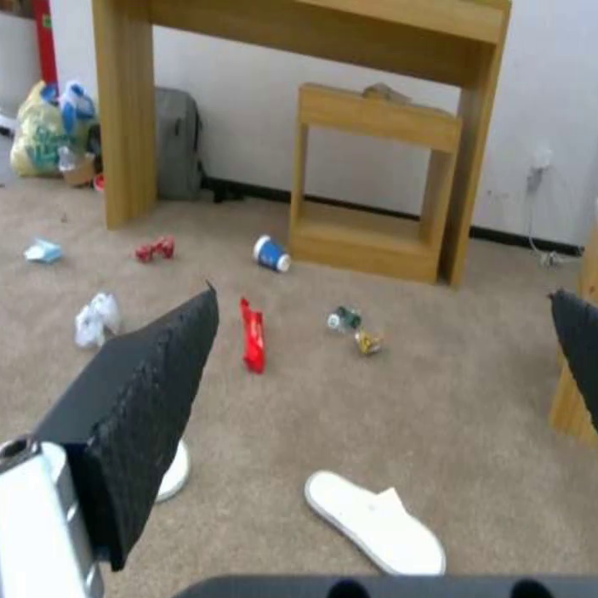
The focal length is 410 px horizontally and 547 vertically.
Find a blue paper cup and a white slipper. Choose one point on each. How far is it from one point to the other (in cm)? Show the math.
Blue paper cup: at (271, 253), depth: about 144.7 cm
White slipper: at (373, 522), depth: about 70.1 cm
Difference across the image: about 52.4 cm
Depth difference = 144.7 - 70.1 = 74.6 cm
Total distance = sqrt(difference across the image^2 + depth difference^2) = sqrt(52.4^2 + 74.6^2) = 91.2 cm
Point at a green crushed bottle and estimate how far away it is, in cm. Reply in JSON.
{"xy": [343, 318], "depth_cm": 123.1}
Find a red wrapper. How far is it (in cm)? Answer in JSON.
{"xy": [253, 334], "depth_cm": 108.4}
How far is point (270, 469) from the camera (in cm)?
78.8
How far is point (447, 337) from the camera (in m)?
1.30
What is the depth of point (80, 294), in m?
1.15
